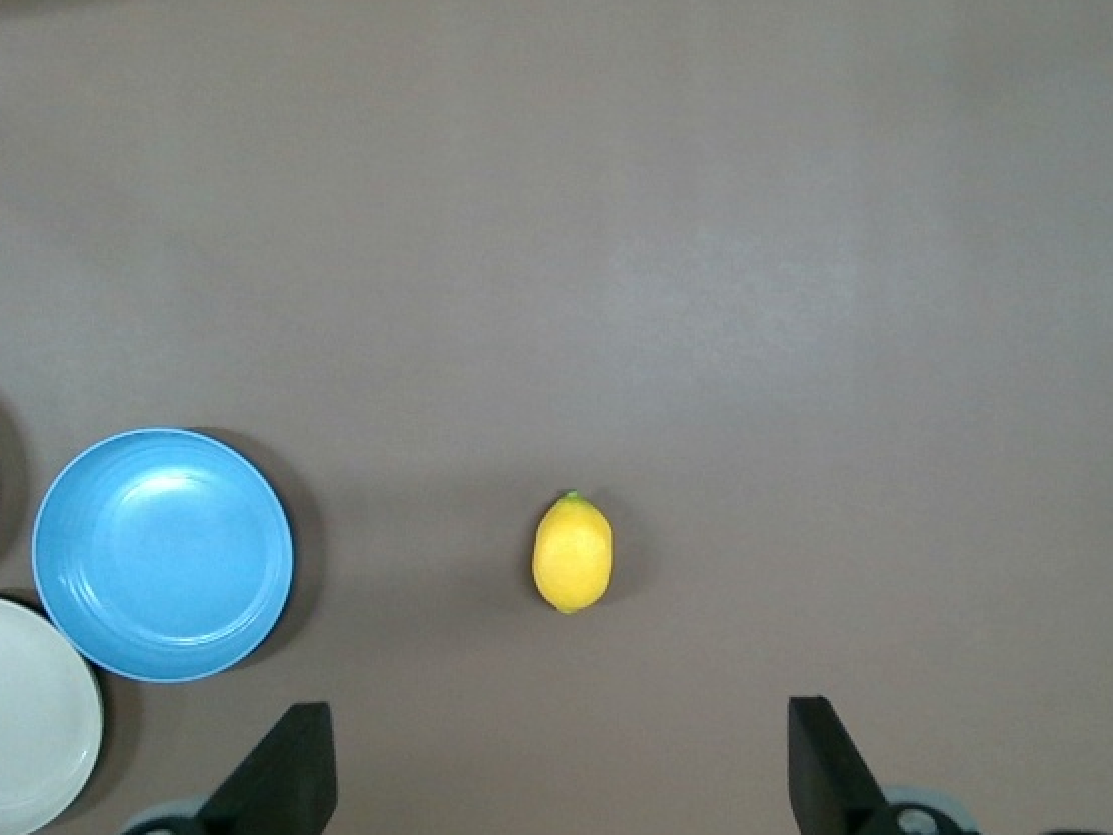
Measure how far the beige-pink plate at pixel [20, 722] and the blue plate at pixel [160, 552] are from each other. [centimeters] 17.1
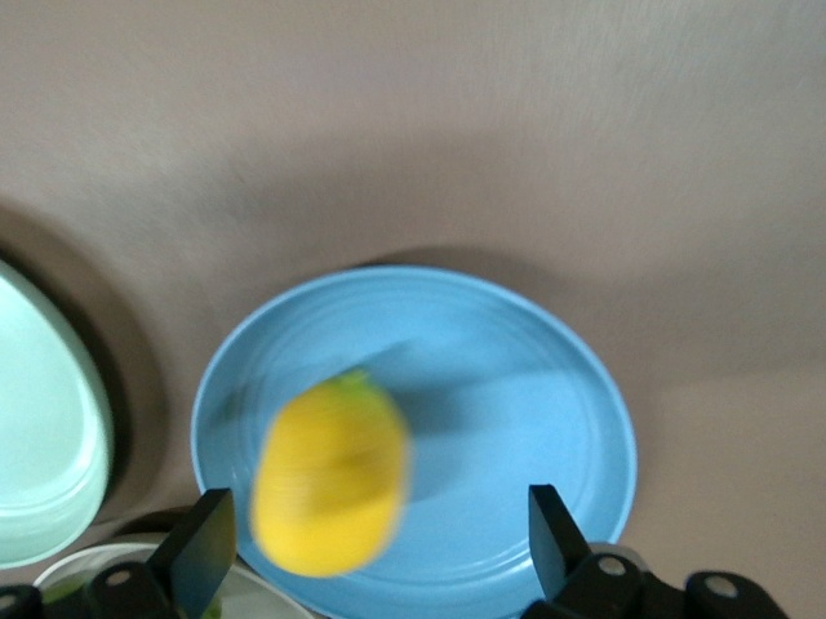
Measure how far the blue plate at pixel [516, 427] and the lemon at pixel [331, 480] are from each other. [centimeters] 8.7
